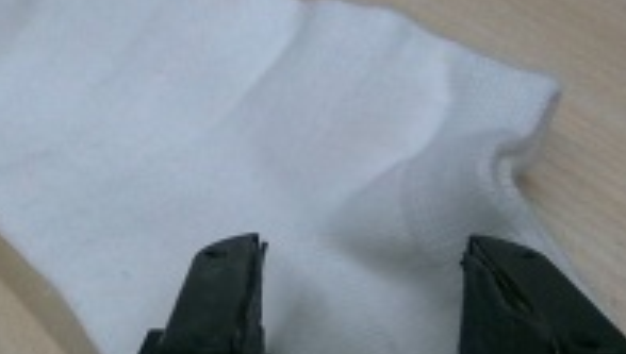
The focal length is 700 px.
Input: From this vantage point, how far off is pixel (509,17)? A rough figure will do.
Output: Somewhere near 159mm.
Input: Tell me if pixel (244,132) is beyond 190mm from the camera.
Output: no
Input: So is pixel (547,52) further from the camera than 250mm, would you say?
Output: no
Input: Is pixel (199,272) out past 42mm from the camera?
Output: yes
Input: What's the 3D distance pixel (509,17) to pixel (547,52)? A rough figure will do.
Output: Just about 13mm.
Input: Pixel (362,307) or pixel (349,90), farther from camera?
Output: Looks like pixel (349,90).
Input: the depth at pixel (180,352)? A rough figure will do.
Output: Estimated at 67mm.
Input: What is the distance between pixel (244,132) and pixel (362,307), measured point to point? A rough figure will do.
Output: Straight line: 48mm.
